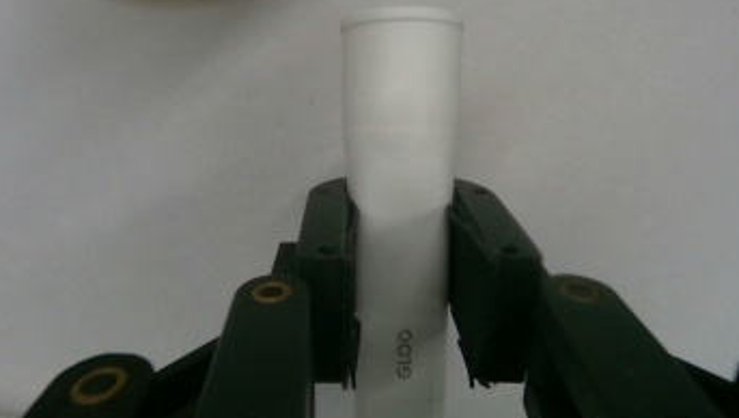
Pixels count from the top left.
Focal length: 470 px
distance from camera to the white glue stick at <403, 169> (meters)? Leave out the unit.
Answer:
0.080
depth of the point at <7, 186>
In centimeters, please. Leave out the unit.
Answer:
13.4
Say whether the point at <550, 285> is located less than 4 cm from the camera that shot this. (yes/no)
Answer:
No
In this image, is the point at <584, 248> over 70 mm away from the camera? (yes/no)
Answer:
Yes
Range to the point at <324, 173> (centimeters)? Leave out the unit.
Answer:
14.5
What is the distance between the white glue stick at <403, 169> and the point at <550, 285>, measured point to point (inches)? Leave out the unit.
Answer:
1.1
